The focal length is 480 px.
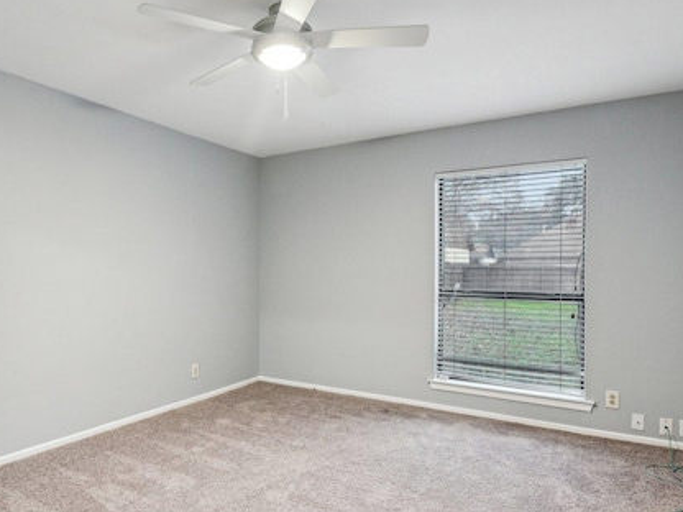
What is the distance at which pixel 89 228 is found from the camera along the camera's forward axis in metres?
3.29

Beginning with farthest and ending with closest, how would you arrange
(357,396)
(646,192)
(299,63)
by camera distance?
1. (357,396)
2. (646,192)
3. (299,63)

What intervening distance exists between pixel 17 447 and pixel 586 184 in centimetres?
431

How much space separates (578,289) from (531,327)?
0.44m

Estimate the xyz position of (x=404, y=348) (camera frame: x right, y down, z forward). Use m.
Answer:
(0.54, 0.84, 4.39)

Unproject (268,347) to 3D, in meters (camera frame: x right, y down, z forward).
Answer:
(-0.80, 0.98, 5.05)

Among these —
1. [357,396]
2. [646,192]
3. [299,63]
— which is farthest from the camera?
[357,396]

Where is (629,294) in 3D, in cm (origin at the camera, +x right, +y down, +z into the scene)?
(198, 28, 366)

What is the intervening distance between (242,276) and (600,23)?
349cm

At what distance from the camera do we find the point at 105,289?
11.2 feet

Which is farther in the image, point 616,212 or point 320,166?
point 320,166

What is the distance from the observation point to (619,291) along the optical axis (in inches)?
145

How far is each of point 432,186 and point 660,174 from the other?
154 cm

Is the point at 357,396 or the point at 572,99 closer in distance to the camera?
the point at 572,99

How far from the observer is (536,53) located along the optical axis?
9.46 feet

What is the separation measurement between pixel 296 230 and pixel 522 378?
244cm

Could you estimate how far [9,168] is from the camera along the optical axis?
9.14 ft

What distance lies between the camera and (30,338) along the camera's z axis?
9.44 feet

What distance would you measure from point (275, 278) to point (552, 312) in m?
2.58

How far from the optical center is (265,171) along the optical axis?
5138 millimetres

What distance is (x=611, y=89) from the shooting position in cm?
349

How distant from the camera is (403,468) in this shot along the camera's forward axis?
296 cm

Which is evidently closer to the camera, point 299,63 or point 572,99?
point 299,63
